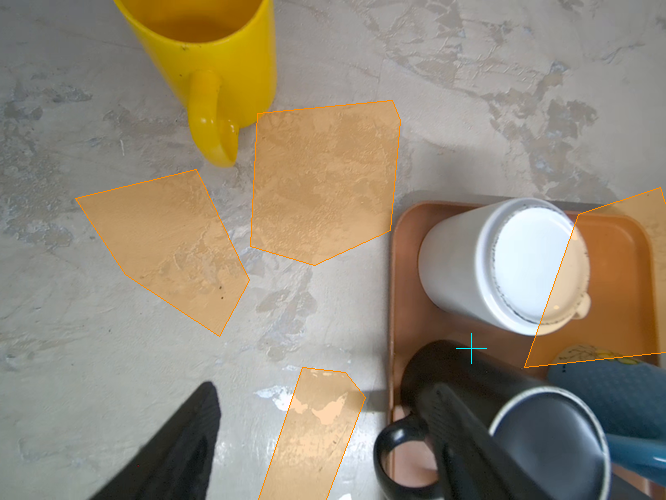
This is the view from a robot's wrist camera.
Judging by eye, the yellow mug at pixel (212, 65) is 0.148 m from the camera.
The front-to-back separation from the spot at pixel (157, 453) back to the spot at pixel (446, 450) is 0.021 m.
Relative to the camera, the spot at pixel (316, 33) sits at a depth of 0.248 m.
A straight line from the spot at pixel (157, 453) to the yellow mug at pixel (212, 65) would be 0.162 m long.
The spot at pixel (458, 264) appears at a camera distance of 0.191 m.
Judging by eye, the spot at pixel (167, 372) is 0.217 m from the camera.
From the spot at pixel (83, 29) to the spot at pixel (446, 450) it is 0.348 m.
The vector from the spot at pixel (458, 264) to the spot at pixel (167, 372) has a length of 0.227 m.
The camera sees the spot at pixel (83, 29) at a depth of 0.219 m.
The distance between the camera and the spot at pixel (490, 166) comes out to 0.268 m.
